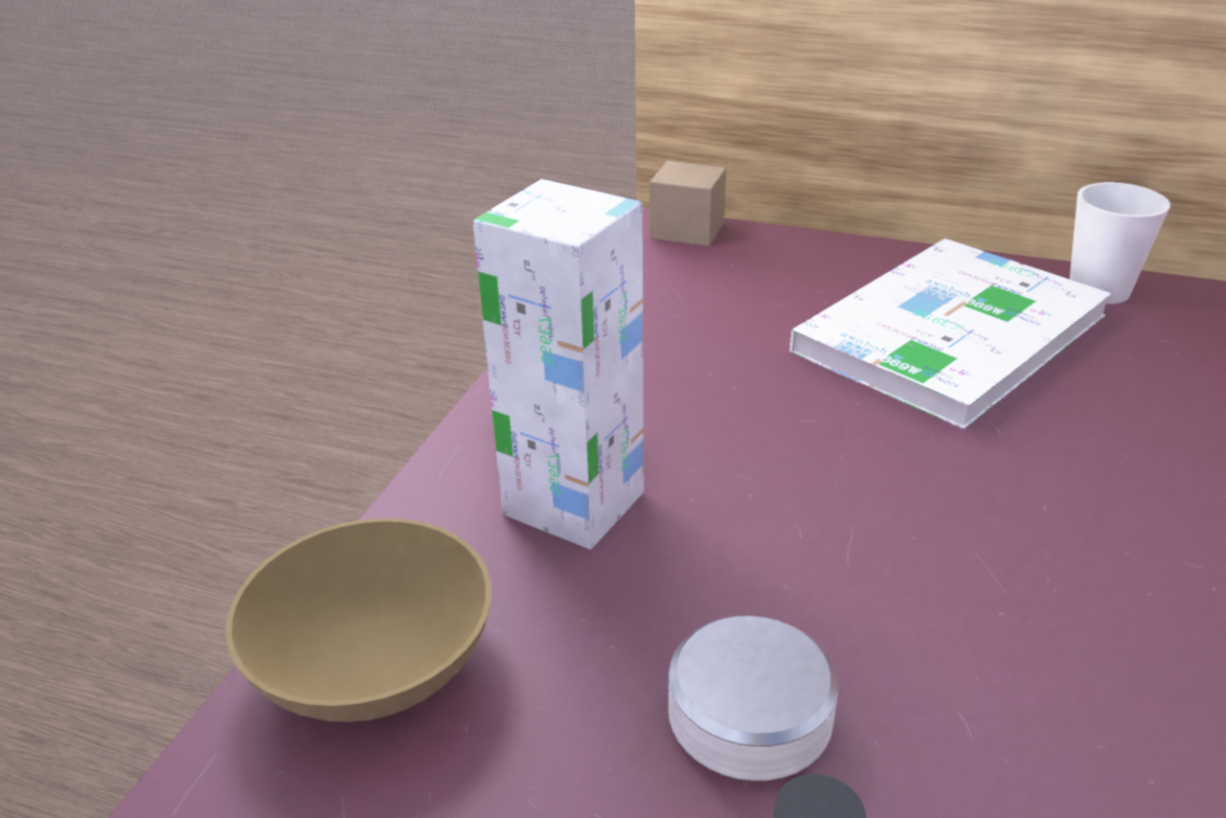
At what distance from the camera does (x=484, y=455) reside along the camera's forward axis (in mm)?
753

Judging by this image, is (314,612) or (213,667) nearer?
(314,612)

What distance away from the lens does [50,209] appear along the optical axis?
288.2 cm

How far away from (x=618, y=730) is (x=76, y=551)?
1.466m

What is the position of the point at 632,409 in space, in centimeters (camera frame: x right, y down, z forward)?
(1.2, 0.0, 66.3)

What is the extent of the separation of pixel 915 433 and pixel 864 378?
7.1 centimetres

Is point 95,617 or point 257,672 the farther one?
point 95,617

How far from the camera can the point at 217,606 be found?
1.618m

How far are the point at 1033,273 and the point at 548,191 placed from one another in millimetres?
504

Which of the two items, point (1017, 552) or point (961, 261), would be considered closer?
point (1017, 552)

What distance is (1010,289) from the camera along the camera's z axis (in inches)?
35.28

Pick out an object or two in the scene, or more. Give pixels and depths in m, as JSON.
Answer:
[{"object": "book", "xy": [950, 329], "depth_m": 0.843}, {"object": "can", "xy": [752, 697], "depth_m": 0.525}]

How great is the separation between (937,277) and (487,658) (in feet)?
1.763

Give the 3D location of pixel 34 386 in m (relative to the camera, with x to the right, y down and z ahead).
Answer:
(-1.163, -0.045, 2.145)

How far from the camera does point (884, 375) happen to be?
803 millimetres

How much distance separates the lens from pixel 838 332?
2.765 feet

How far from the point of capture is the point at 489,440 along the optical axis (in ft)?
2.520

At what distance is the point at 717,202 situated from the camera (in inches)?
40.35
